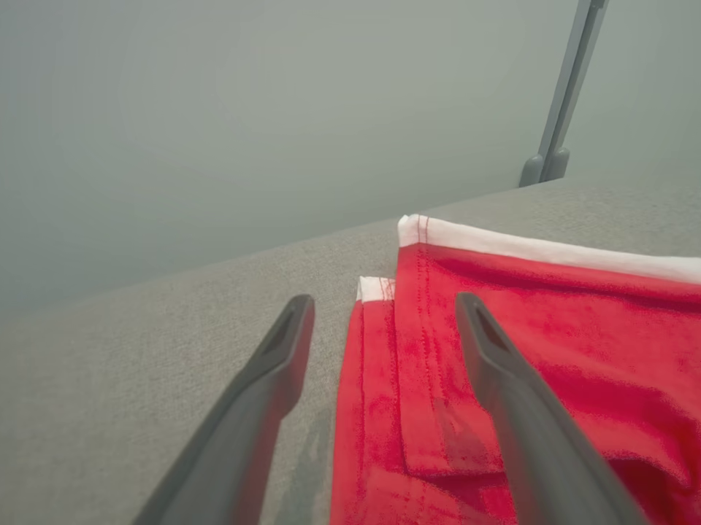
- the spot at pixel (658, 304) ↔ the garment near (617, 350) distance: 0.04 metres.
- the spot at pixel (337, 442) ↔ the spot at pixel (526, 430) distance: 0.10 metres.
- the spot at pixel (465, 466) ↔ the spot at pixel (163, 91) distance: 0.43 metres.
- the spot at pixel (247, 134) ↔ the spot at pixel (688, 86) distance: 0.87 metres.
